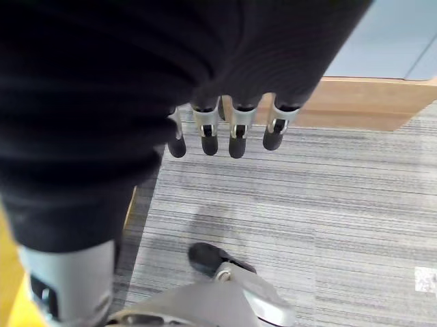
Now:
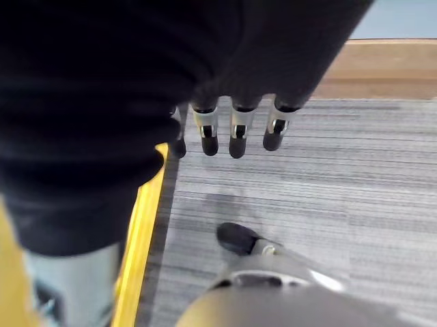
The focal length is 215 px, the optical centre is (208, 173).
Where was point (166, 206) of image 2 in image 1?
[139, 224]
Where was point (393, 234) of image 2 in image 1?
[357, 257]
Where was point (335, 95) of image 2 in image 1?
[306, 123]
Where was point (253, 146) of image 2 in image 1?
[229, 167]
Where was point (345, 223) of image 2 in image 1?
[311, 245]
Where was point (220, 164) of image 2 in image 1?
[197, 183]
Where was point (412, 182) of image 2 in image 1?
[375, 207]
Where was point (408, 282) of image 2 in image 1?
[371, 305]
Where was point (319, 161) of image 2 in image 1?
[290, 185]
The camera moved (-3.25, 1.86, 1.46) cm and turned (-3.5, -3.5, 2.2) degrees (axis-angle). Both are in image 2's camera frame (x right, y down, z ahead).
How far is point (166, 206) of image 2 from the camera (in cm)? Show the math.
Match in image 1: (139, 224)
Lens distortion: small
With the camera's turn undone = (139, 224) rotated by (3.5, 3.5, -2.2) degrees = (156, 212)
Parallax in x = 156 - 166 = -10 px
Pixels from centre = 156 - 208 = -52 px
Depth = (focal length * move right - pixels from centre * move ahead) / parallax = (215 * (-3.25) - (-52) * 1.46) / (-10) = (-698.75 - (-75.92)) / (-10) = -622.83 / (-10) = 62.3 cm
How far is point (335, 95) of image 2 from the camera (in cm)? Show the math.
Match in image 1: (306, 123)
Lens distortion: small
With the camera's turn undone = (306, 123) rotated by (3.5, 3.5, -2.2) degrees = (322, 103)
Parallax in x = 322 - 335 = -13 px
Pixels from centre = 322 - 208 = 114 px
Depth = (focal length * move right - pixels from centre * move ahead) / parallax = (215 * (-3.25) - 114 * 1.46) / (-13) = (-698.75 - 166.44) / (-13) = -865.19 / (-13) = 66.6 cm
